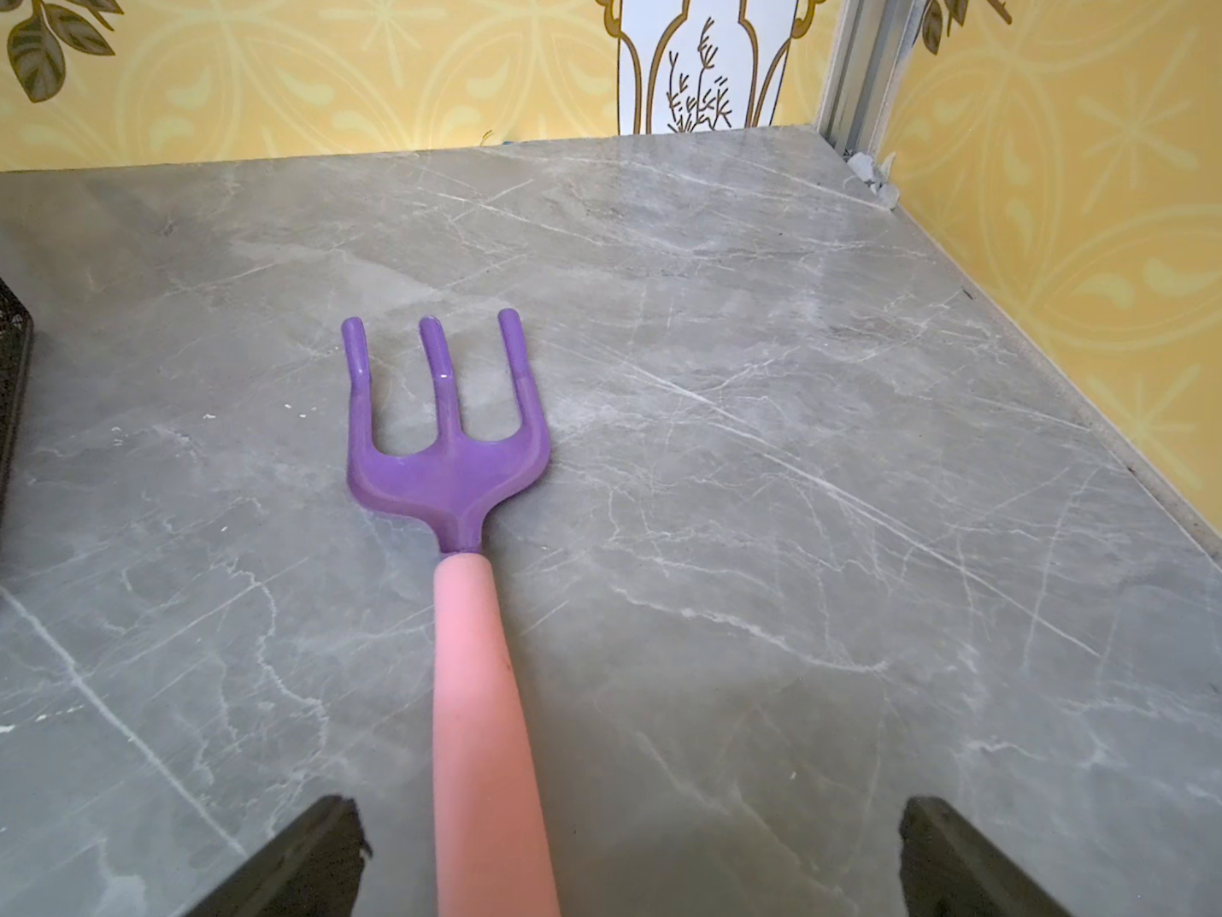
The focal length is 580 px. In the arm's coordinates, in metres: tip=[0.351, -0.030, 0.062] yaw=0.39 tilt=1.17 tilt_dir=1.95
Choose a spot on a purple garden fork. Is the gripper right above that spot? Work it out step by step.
Purple garden fork: at (448, 443)
Going straight down, the gripper lands at: (615, 889)
Error right in the image ≈ -0.065 m
Error up in the image ≈ 0.131 m
Image right, in the arm's axes = (cos(yaw), sin(yaw)) = (cos(0.39), sin(0.39)) = (0.925, 0.380)
Image up, in the arm's axes = (-sin(yaw), cos(yaw)) = (-0.380, 0.925)
Move = error right × image right + error up × image up = -0.065 × (0.925, 0.380) + 0.131 × (-0.380, 0.925) = (-0.110, 0.096) m
Target = tip + move = (0.351, -0.030) + (-0.110, 0.096) = (0.241, 0.066) m
Distance to move = √((-0.110)² + 0.096²) = 0.146 m
Lined up (within 0.02 m)? 0.146 ≥ 0.02, so no
